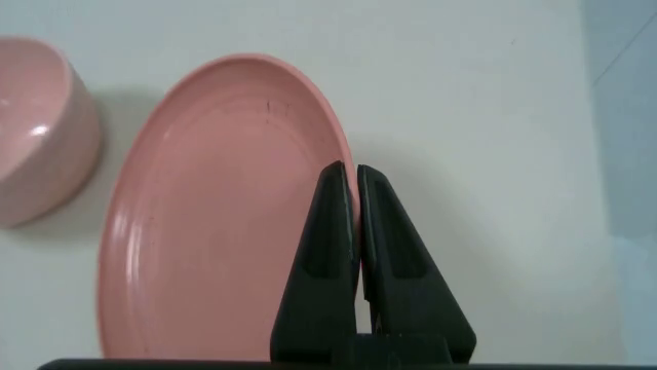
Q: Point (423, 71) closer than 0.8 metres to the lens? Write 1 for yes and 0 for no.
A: 1
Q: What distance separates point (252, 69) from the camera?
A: 0.154 metres.
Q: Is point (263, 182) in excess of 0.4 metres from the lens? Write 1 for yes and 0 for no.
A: 0
